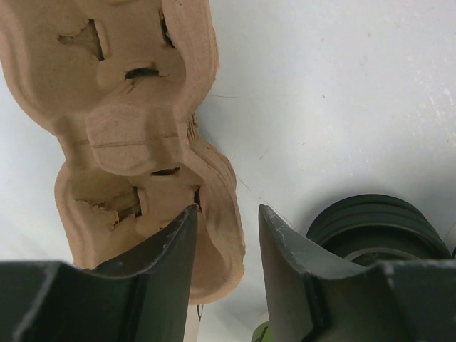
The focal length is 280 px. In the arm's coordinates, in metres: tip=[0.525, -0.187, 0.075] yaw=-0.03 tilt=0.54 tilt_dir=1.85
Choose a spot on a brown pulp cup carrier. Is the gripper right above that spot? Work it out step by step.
Brown pulp cup carrier: at (128, 142)
Spot straight below the gripper: (227, 207)
Gap right in the image ≈ -0.047 m
Gap up in the image ≈ 0.037 m
Image right, in the arm's axes = (cos(yaw), sin(yaw)) = (cos(-0.03), sin(-0.03)) = (1.000, -0.030)
Image up, in the arm's axes = (-sin(yaw), cos(yaw)) = (0.030, 1.000)
Move = gap right * image right + gap up * image up = -0.047 * (1.000, -0.030) + 0.037 * (0.030, 1.000) = (-0.046, 0.038) m
Goal = tip + move = (0.525, -0.187) + (-0.046, 0.038) = (0.479, -0.149) m
Distance to move = sqrt((-0.046)^2 + 0.038^2) = 0.060 m
Lined up (within 0.02 m)? 0.060 >= 0.02, so no
